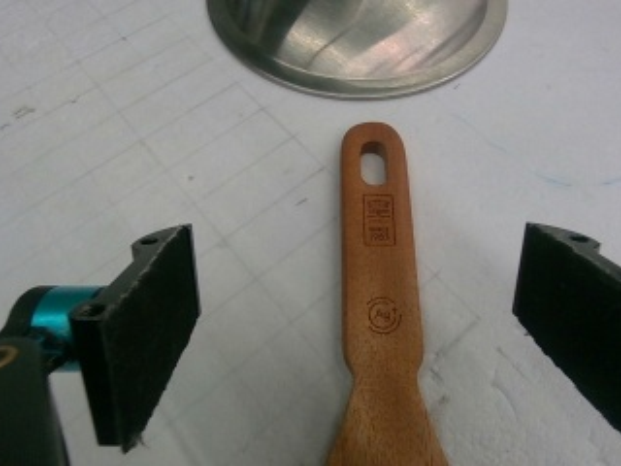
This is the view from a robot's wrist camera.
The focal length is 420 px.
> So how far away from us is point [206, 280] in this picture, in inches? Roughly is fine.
Approx. 6 in.
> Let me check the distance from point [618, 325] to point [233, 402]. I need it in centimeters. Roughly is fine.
Approx. 10 cm.
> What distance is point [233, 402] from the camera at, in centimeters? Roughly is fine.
Approx. 13 cm.
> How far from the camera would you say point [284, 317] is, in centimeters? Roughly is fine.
Approx. 14 cm.
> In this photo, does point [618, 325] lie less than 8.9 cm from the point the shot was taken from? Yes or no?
Yes.
